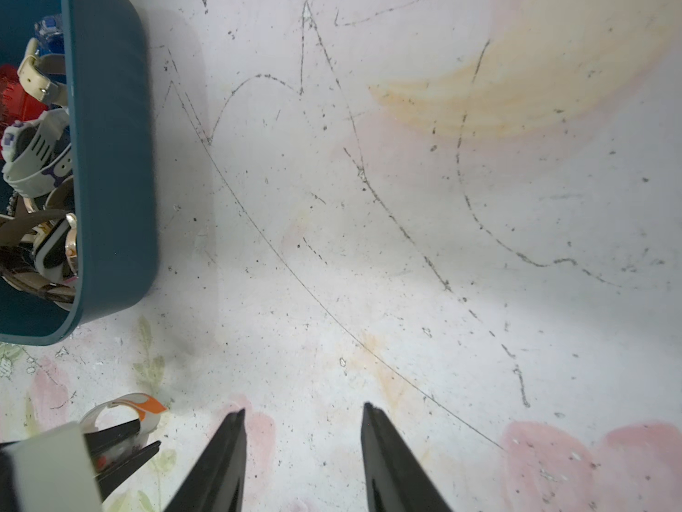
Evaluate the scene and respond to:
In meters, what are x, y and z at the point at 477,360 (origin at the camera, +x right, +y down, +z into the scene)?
(0.067, 0.049, 0.167)

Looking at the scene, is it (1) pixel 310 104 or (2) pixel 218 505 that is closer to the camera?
(2) pixel 218 505

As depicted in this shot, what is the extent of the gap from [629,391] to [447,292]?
8.0 cm

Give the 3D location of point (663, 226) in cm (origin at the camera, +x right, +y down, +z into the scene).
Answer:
(13.1, -1.1, 14.6)

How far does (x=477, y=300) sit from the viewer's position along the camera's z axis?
166 millimetres

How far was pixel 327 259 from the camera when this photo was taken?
18.5 centimetres

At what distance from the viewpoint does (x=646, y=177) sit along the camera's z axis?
0.147 m

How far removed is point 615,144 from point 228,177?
0.199 metres

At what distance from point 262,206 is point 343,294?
0.073 m

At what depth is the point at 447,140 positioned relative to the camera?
16.5 cm

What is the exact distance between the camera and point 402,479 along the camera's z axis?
0.069m

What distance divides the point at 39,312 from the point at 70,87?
0.173 meters

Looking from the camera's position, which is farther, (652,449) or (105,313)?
(105,313)

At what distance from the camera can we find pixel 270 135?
0.190 m

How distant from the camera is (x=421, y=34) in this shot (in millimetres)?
165

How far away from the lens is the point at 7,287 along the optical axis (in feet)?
0.732

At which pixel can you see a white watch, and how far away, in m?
(36, 148), 0.184 m

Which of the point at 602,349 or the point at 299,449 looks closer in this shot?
the point at 602,349
